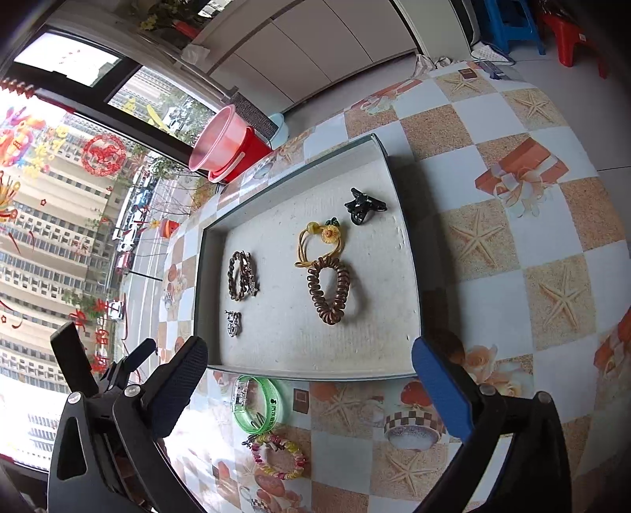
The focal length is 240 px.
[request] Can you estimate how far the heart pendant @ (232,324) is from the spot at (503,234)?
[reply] Roughly 30.7 centimeters
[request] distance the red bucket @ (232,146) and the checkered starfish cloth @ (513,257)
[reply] Roughly 111.8 centimeters
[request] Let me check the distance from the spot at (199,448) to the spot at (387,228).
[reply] Roughly 44.3 centimeters
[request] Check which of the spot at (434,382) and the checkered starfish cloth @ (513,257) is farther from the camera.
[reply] The checkered starfish cloth @ (513,257)
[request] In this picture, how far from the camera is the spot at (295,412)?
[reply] Roughly 21.7 centimeters
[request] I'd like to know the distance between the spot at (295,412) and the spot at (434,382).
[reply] Roughly 18.1 centimeters
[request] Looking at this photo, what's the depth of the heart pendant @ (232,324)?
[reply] Roughly 29.4 centimeters
